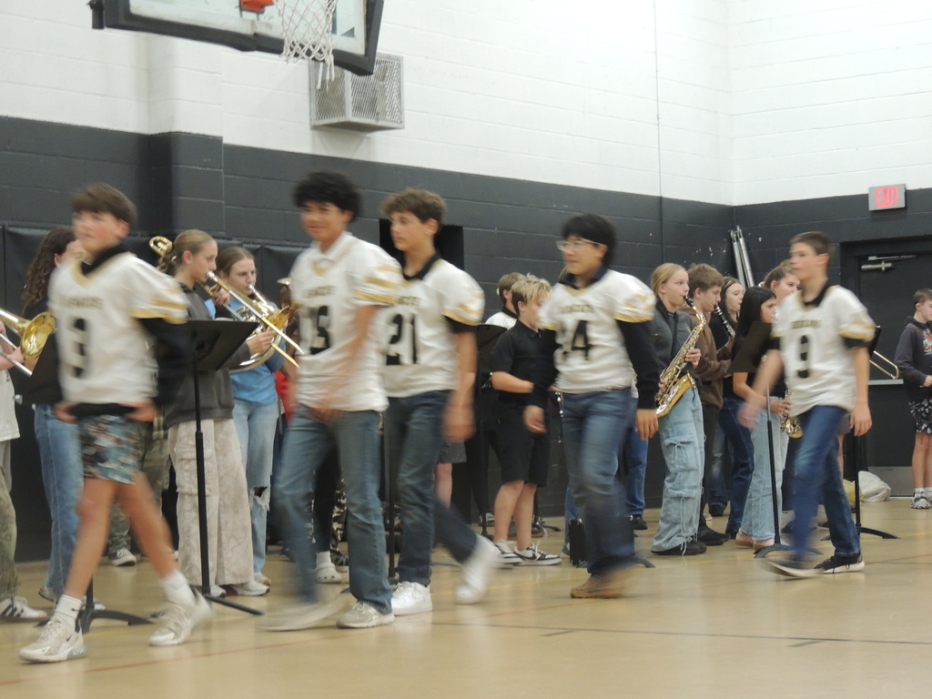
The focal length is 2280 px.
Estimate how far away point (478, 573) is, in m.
9.533
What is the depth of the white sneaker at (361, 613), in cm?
844.2
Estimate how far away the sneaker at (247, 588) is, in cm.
1018.2
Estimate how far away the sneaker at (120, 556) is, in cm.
1336.5
